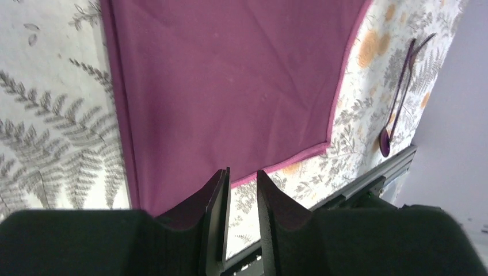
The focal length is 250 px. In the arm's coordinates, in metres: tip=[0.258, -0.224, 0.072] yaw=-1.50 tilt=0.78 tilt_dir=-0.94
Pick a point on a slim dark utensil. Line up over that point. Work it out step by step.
Slim dark utensil: pixel (385, 138)
Where the gripper would land: (191, 136)
Error right in the picture ≈ 0.396 m
Error up in the picture ≈ -0.131 m
Picture right, in the arm's axes = (cos(yaw), sin(yaw)) = (cos(-1.50), sin(-1.50)) = (0.071, -0.997)
Picture up, in the arm's axes = (-sin(yaw), cos(yaw)) = (0.997, 0.071)
Move = error right × picture right + error up × picture up = 0.396 × (0.071, -0.997) + (-0.131) × (0.997, 0.071) = (-0.102, -0.404) m
Target = tip + move = (0.258, -0.224) + (-0.102, -0.404) = (0.156, -0.628) m
Distance to move = √((-0.102)² + (-0.404)²) = 0.417 m
Lined up before moving (within 0.02 m)? 0.417 ≥ 0.02, so no
